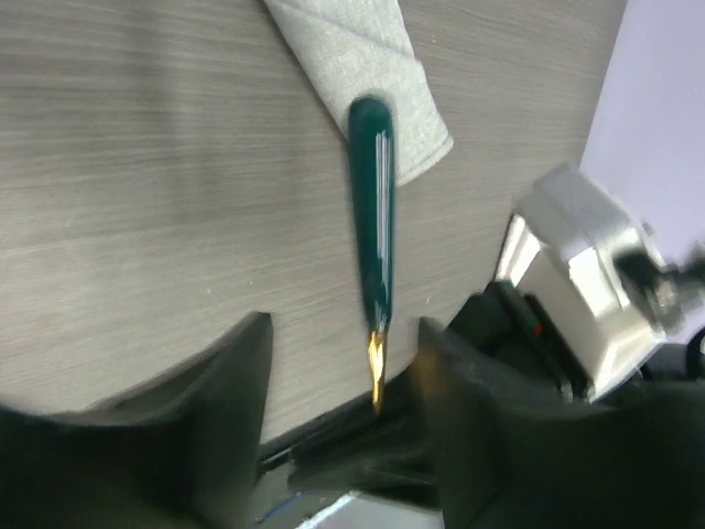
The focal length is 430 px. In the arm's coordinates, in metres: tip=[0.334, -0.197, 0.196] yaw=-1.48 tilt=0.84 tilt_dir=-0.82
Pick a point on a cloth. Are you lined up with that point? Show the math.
Cloth: at (350, 44)
Going straight down, the gripper lands at: (156, 211)
Error right in the picture ≈ 0.135 m
Error up in the picture ≈ 0.099 m
Picture right, in the arm's axes = (cos(yaw), sin(yaw)) = (cos(-1.48), sin(-1.48)) = (0.091, -0.996)
Picture up, in the arm's axes = (-sin(yaw), cos(yaw)) = (0.996, 0.091)
Move = error right × picture right + error up × picture up = 0.135 × (0.091, -0.996) + 0.099 × (0.996, 0.091) = (0.111, -0.125) m
Goal = tip + move = (0.334, -0.197) + (0.111, -0.125) = (0.445, -0.322) m
Distance to move = √(0.111² + (-0.125)²) = 0.167 m
Lined up (within 0.02 m)? 0.167 ≥ 0.02, so no
